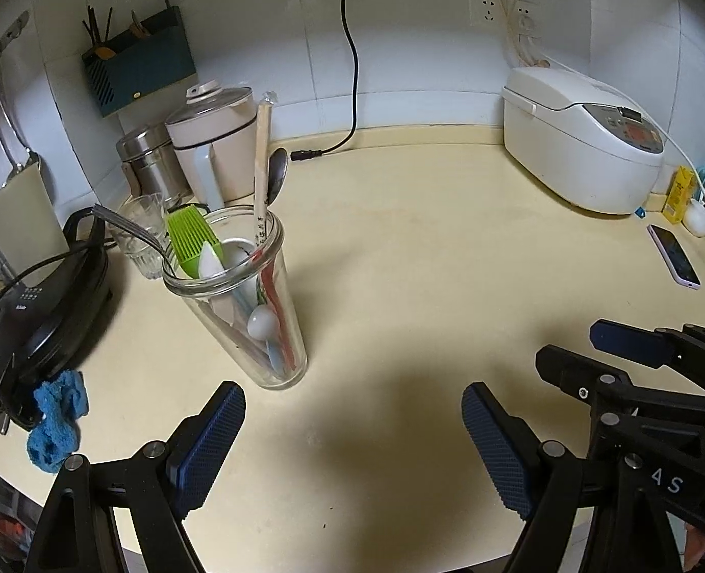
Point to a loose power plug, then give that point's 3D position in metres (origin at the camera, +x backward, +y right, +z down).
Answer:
[309,154], at (-0.622, -0.091, -0.280)

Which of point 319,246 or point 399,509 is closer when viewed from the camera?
point 399,509

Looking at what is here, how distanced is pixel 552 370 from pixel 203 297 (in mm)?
191

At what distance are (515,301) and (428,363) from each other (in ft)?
0.432

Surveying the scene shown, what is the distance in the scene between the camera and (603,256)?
351 millimetres

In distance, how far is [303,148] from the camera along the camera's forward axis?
62.5cm

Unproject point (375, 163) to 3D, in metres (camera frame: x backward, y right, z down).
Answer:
(-0.582, 0.046, -0.241)

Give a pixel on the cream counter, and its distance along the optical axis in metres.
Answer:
[411,271], 0.369 metres

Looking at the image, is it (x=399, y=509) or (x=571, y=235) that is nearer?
(x=399, y=509)

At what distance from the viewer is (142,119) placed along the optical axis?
51.2 cm

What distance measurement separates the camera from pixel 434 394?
259 millimetres

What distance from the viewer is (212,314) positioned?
181 mm

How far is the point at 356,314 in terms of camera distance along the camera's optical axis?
0.333 metres

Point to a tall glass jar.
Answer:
[253,312]

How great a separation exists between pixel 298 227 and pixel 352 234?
8.6 cm

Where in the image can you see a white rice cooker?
[579, 138]

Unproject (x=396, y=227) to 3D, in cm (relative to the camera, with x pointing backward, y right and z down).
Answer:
(-43.2, 6.1, -8.2)

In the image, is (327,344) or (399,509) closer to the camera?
(399,509)

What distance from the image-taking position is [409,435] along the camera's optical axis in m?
0.236

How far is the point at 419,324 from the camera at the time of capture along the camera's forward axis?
0.315 metres

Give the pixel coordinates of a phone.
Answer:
(674, 260)

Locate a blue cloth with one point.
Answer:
[56, 424]

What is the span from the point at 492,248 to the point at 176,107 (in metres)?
0.667
